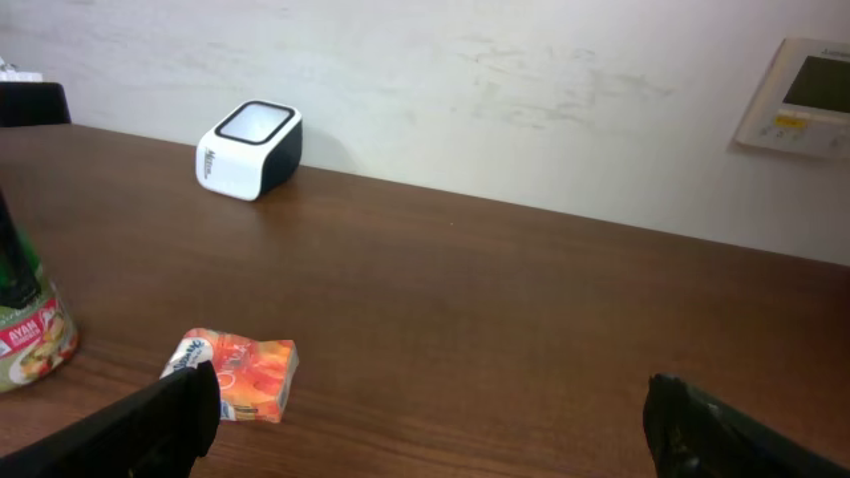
Operator: Side of the packet located at [255, 364] with respect to the end effector: left or right? Tell me briefly.
Robot: I'm going with left.
Operator: how far away is the packet located at [255, 364] from the camera in this shot
Tell me briefly.
Robot: The camera is 10.8 inches from the packet located at [255, 364].
